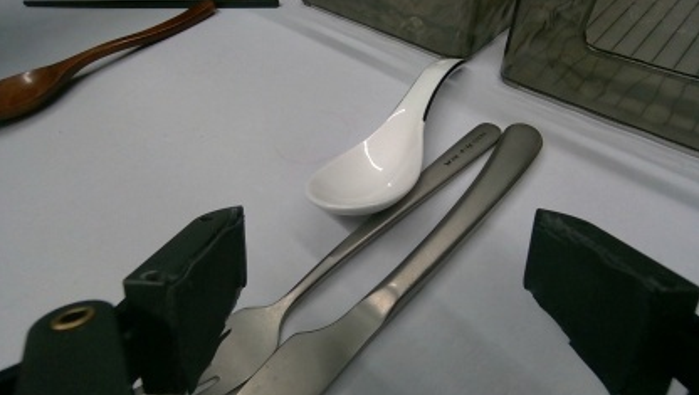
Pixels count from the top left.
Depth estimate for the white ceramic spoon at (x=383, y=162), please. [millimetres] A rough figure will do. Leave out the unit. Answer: 161
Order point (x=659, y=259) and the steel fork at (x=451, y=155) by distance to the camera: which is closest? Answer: point (x=659, y=259)
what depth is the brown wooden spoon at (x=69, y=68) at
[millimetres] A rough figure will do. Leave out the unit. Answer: 231
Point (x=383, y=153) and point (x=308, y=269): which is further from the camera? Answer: point (x=383, y=153)
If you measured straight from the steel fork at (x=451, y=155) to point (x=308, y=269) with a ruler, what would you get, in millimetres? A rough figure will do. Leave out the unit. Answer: 82
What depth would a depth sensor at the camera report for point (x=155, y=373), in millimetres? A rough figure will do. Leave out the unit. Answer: 62
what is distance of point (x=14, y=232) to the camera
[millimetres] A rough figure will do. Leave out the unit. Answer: 166
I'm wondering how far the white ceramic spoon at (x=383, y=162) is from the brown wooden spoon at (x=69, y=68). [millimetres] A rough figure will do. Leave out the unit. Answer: 217
